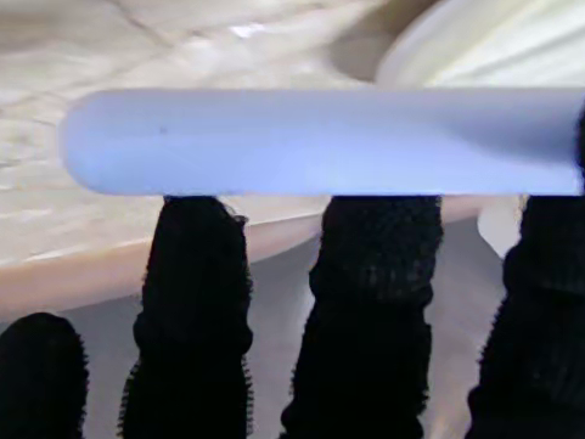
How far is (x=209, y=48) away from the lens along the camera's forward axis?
18.0cm

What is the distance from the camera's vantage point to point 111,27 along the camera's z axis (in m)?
0.15

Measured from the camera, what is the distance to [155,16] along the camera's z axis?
15.5 cm

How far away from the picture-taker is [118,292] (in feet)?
1.45

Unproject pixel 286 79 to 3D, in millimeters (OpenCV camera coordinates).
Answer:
(-2, -46, 219)

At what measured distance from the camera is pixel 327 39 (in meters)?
0.20

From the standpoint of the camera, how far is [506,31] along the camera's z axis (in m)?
0.17

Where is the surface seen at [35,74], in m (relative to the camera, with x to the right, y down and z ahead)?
(-0.065, -0.036, 0.167)

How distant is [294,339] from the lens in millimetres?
499

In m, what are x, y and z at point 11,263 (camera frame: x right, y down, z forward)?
(-0.166, 0.026, 0.387)

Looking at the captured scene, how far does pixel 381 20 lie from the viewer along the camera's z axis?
0.19m

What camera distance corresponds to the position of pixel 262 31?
0.585ft
